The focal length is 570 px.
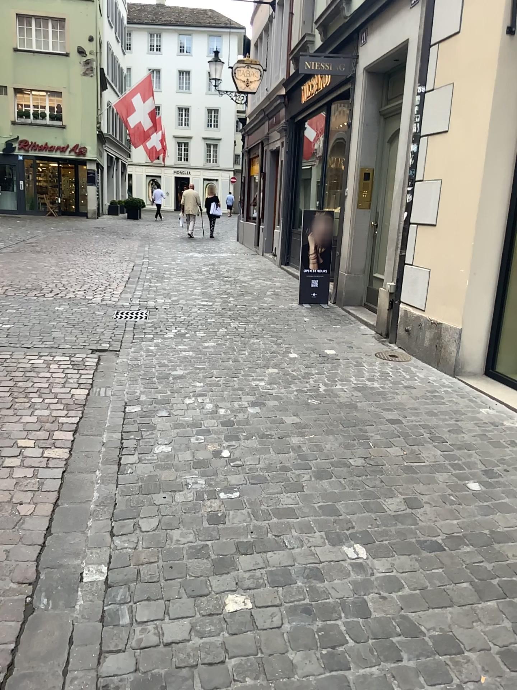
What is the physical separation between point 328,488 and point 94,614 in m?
1.29

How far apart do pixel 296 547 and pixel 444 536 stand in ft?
2.11

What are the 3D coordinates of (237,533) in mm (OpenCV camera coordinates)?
(-86, 820, 2398)

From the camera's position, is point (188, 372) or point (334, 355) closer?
point (188, 372)

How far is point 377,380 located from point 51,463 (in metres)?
2.51

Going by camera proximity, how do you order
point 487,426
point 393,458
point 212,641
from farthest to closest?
point 487,426
point 393,458
point 212,641

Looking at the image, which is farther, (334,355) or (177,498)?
(334,355)

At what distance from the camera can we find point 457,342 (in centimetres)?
459

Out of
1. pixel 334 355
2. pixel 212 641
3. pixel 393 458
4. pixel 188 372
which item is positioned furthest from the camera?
pixel 334 355

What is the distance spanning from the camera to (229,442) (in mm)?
3303

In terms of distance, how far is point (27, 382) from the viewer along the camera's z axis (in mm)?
3998

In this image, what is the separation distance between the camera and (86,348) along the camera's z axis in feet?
16.0

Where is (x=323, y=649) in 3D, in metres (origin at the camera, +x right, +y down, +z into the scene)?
(0.20, 0.97, 1.78)

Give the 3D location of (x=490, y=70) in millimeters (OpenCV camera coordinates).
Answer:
(1679, -1928, 4141)

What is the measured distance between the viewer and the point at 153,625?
6.14 ft

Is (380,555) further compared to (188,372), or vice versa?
(188,372)

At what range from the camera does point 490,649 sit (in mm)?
1820

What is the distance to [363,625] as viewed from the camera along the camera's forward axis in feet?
6.23

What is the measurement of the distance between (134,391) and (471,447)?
2.22m

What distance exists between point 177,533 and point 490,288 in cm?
322

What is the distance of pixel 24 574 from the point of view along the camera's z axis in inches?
81.4

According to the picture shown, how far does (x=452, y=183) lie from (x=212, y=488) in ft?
10.6

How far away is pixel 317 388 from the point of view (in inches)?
166
